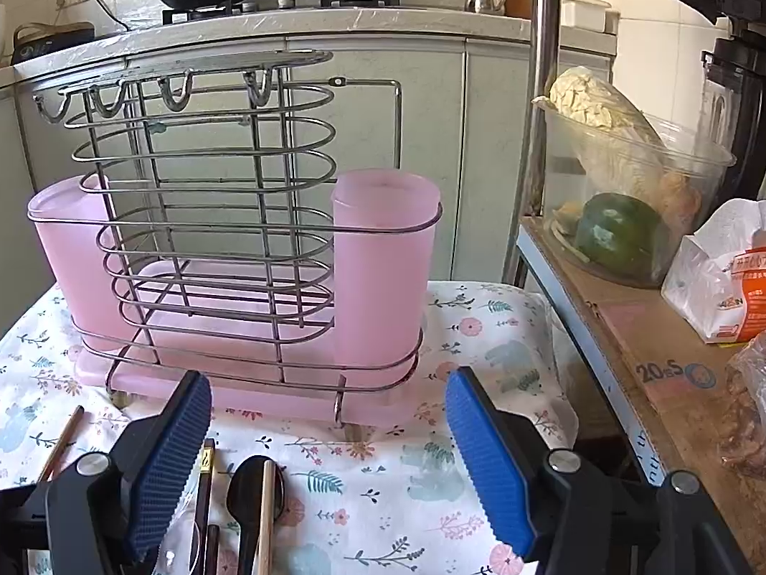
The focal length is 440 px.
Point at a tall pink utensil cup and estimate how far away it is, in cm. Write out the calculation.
Position in the image: (380, 270)
Edge pixels: (334, 278), (428, 278)
Size in pixels = 428 - 334 = 94 px
Physical size ≈ 5.3 cm
Depth = focal length * physical size / size in pixels = 440 * 5.3 / 94 = 24.8 cm
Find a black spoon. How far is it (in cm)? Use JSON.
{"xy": [245, 490], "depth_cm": 24.5}
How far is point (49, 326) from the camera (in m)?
0.389
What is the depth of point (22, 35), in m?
1.007
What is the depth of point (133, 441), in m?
0.082
